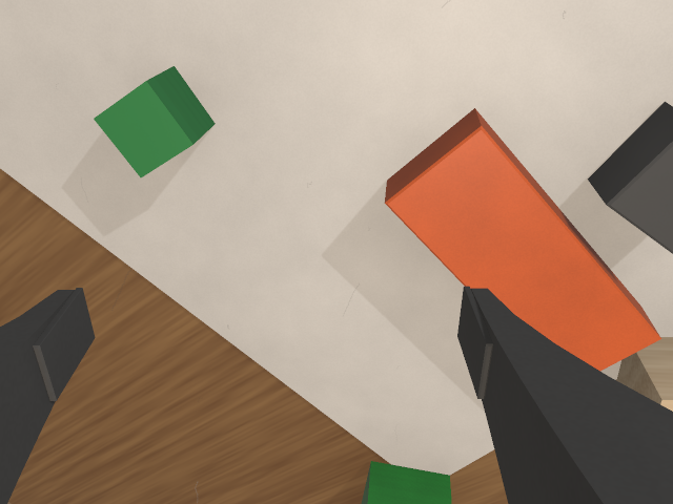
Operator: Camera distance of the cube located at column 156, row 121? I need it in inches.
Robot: Roughly 8.6 inches from the viewpoint.
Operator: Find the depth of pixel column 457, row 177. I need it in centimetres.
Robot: Around 21.7 centimetres.
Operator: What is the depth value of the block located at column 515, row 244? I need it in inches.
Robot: 8.9 inches.
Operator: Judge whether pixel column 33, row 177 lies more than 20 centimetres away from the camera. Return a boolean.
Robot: True
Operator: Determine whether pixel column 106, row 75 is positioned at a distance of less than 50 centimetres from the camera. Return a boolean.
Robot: True
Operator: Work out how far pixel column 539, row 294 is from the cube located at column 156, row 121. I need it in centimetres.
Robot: roughly 17.0 centimetres
